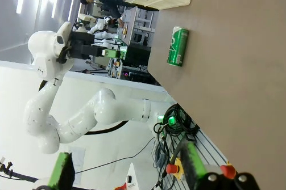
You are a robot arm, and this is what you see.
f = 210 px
Q: I'm wondering whether the can near (178, 46) is less wide than 4.1 cm.
A: No
Q: camera to the can near (178, 46) distance pls
(Unit: cm)
A: Close to 65.7 cm.
